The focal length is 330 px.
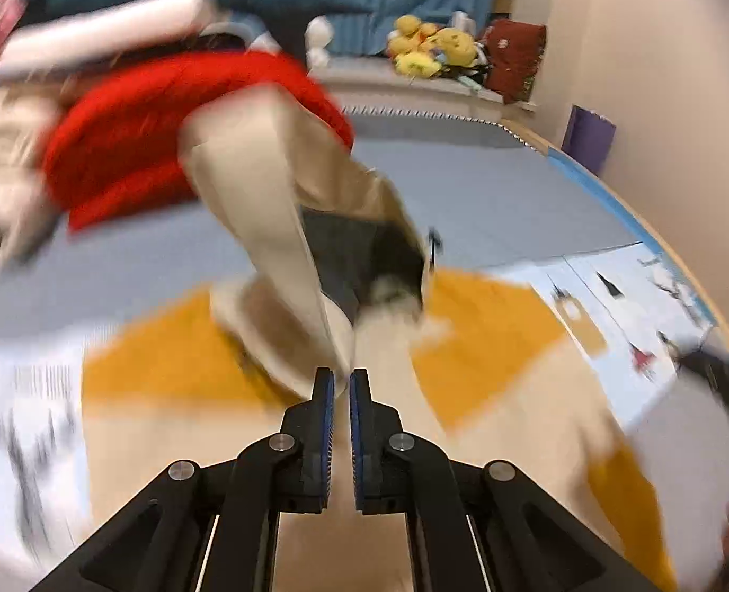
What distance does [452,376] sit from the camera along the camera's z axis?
1.068ft

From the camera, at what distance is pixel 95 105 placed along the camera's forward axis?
31.1 centimetres

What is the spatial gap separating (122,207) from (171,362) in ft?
1.181

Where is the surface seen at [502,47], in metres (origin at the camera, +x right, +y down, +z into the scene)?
(0.582, -0.999, 0.951)

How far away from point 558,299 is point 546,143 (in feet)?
2.739

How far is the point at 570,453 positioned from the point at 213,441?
1.192 feet

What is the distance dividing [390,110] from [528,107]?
63.4 centimetres

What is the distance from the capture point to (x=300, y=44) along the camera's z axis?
578 millimetres

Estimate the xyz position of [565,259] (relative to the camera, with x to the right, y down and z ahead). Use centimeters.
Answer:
(38.3, -6.7, 53.3)

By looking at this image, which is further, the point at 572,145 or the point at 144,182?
the point at 572,145

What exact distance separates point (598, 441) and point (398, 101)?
43.73 inches

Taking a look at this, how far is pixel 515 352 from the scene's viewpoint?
35.9 cm

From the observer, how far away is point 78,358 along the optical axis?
0.279 metres

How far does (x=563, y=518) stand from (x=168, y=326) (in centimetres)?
38.3

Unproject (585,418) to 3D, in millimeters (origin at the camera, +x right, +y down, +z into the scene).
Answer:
(268, 146, 307)

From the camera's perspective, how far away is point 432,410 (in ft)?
0.973

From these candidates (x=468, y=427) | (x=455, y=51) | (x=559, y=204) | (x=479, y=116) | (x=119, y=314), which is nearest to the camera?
(x=468, y=427)

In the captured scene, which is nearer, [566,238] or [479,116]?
[566,238]

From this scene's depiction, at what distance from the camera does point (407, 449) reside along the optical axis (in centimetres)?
7.6

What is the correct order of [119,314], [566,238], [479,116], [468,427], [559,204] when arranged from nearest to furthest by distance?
[468,427] → [119,314] → [566,238] → [559,204] → [479,116]

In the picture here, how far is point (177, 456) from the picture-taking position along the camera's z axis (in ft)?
0.720

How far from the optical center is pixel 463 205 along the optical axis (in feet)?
1.983
